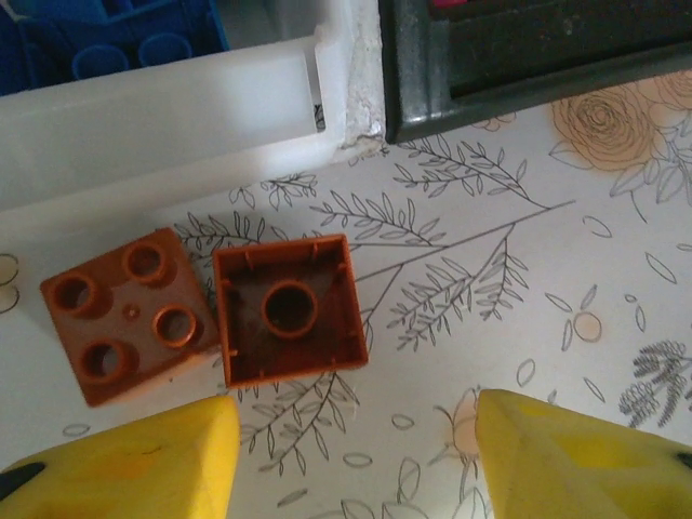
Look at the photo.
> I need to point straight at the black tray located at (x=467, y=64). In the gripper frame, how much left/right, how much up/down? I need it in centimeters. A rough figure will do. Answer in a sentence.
To center the black tray located at (x=467, y=64) on the tool axis, the gripper moves 3 cm right and 7 cm up.
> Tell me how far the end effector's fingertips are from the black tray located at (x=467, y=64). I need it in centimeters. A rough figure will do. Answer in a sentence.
Measured at the fingertips, my distance to the black tray located at (x=467, y=64) is 8 cm.
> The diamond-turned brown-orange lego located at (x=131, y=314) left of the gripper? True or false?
True.
